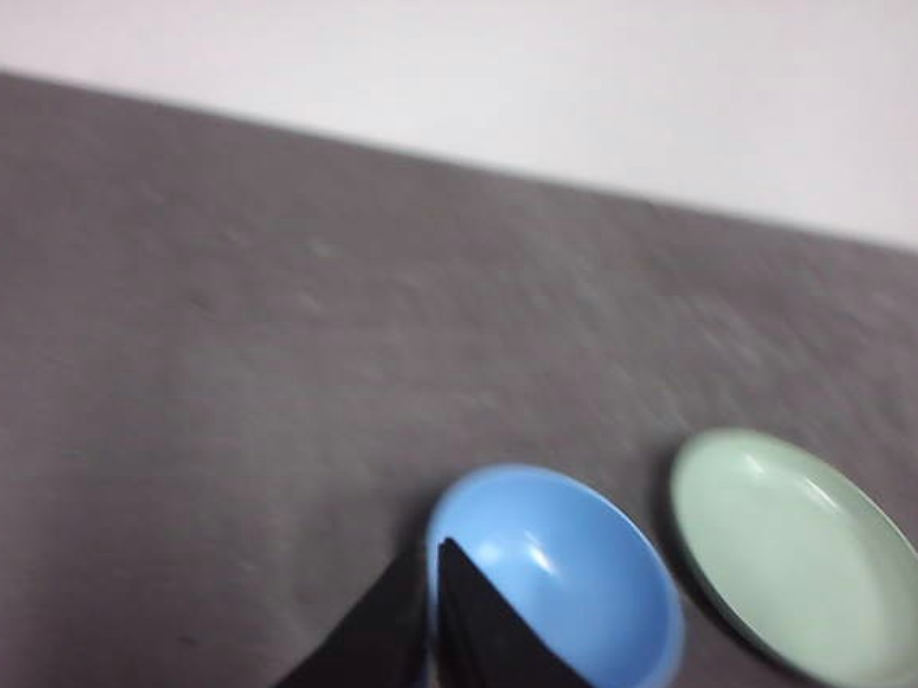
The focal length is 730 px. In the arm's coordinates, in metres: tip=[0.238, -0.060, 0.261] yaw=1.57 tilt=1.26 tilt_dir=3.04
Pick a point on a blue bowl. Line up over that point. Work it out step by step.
Blue bowl: pixel (566, 587)
Going straight down, the gripper lands: below the picture
Offset right in the picture ≈ 0.144 m
Offset up in the picture ≈ 0.172 m
Picture right, in the arm's axes = (cos(yaw), sin(yaw)) = (cos(1.57), sin(1.57)) = (0.001, 1.000)
Picture up, in the arm's axes = (-sin(yaw), cos(yaw)) = (-1.000, 0.001)
Move = offset right × picture right + offset up × picture up = 0.144 × (0.001, 1.000) + 0.172 × (-1.000, 0.001) = (-0.172, 0.144) m
Target = tip + move = (0.238, -0.060) + (-0.172, 0.144) = (0.066, 0.084) m
Distance to move = √((-0.172)² + 0.144²) = 0.224 m
Already lined up (within 0.02 m)? 0.224 ≥ 0.02, so no
